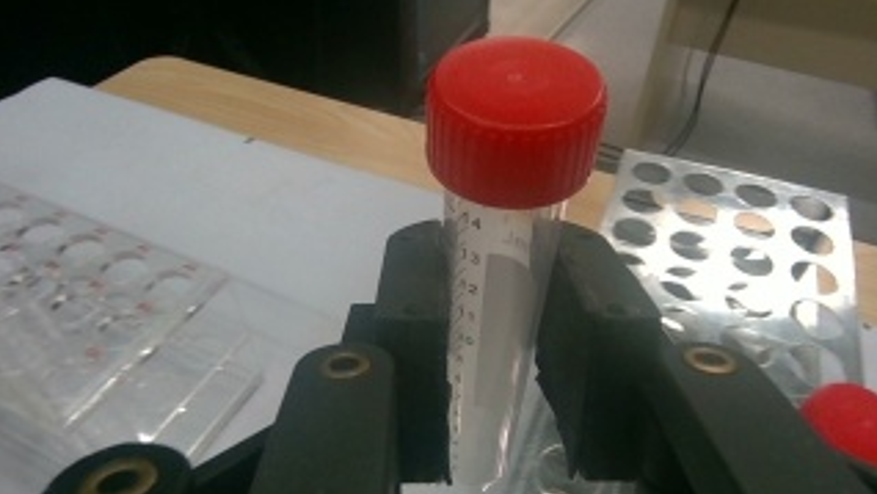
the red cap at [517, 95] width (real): 1.8 cm
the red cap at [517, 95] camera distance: 6.1 cm
